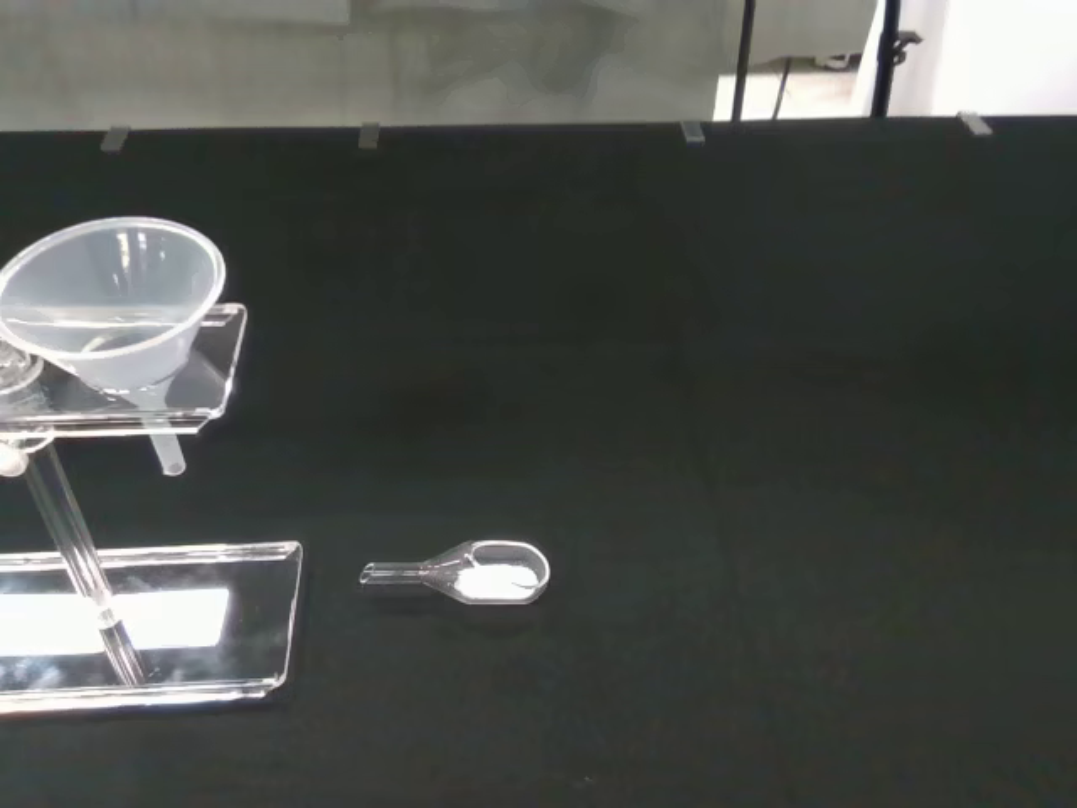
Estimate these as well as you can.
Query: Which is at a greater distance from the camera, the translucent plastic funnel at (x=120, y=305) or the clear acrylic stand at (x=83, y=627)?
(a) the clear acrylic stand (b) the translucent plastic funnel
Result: (a) the clear acrylic stand
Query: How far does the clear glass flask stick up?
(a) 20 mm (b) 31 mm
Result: (a) 20 mm
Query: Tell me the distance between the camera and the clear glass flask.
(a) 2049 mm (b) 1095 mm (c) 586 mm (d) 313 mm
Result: (c) 586 mm
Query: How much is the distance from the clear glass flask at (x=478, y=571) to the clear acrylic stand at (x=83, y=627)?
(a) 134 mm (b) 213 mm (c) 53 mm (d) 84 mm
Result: (b) 213 mm
